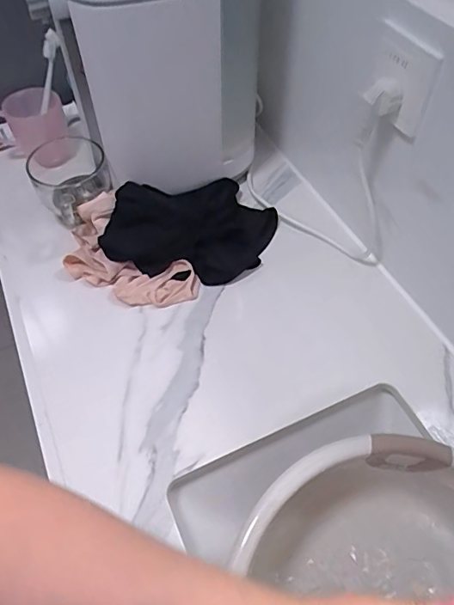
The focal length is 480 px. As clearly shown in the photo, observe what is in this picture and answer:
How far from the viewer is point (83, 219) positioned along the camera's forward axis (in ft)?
2.15

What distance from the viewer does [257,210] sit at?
716 millimetres

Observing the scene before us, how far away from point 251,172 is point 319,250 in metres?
0.20

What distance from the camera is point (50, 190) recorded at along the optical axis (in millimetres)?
662

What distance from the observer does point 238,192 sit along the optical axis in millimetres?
739

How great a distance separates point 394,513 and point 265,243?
14.79 inches

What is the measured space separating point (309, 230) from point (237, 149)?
0.16m

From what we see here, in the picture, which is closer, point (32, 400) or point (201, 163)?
point (32, 400)

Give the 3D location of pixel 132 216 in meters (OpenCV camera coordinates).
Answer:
(-0.124, -0.114, 0.628)

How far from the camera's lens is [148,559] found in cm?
30.9

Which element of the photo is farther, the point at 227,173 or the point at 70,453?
the point at 227,173

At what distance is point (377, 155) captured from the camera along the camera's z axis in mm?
587

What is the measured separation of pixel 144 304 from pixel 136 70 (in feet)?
0.93

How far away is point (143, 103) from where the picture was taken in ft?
1.99

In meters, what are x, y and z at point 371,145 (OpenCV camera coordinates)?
(0.175, -0.190, 0.579)

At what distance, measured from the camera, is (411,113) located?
1.643 ft

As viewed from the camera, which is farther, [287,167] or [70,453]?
[287,167]

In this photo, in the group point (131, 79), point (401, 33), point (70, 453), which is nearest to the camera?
point (401, 33)

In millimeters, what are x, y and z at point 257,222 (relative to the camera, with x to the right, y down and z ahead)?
(45, -117, 698)

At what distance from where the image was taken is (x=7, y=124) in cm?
79.6

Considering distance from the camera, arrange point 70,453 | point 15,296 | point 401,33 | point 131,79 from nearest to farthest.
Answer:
point 401,33 → point 70,453 → point 131,79 → point 15,296

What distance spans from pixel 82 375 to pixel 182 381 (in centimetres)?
12.1

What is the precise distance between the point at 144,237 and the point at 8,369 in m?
1.19
